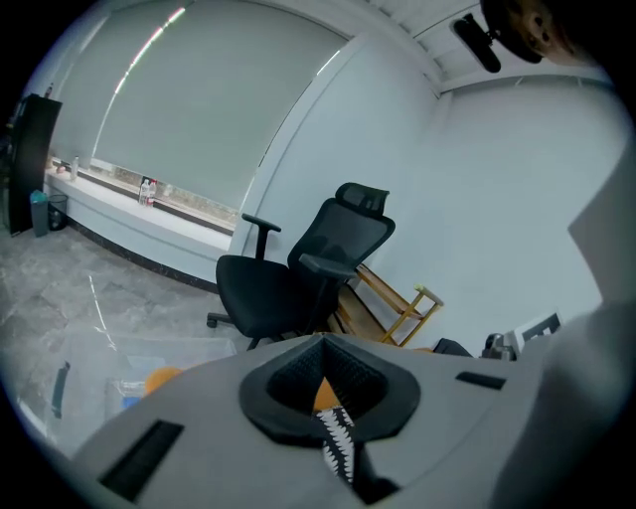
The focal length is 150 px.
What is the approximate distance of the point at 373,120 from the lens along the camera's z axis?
871mm

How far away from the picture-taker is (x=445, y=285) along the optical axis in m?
0.67

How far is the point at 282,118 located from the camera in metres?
0.83

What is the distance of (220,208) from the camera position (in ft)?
3.29

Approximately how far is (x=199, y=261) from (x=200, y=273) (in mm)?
92

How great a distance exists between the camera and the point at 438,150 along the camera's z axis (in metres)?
0.89

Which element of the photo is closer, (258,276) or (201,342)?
(201,342)

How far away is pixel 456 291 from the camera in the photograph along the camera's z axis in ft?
2.01

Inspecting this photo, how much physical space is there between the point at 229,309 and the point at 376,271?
98.2 cm

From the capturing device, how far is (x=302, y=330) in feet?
2.00

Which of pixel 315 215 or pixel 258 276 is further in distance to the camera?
pixel 315 215

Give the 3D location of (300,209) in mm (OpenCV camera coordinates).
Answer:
(-129, -311, 978)

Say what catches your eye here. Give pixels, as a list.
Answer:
- bin (119, 373)

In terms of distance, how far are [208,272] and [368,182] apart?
4.329 ft

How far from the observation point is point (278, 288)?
0.70m

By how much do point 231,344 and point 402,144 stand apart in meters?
1.69

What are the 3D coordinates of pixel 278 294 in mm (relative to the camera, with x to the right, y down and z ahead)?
(-184, 174, 652)
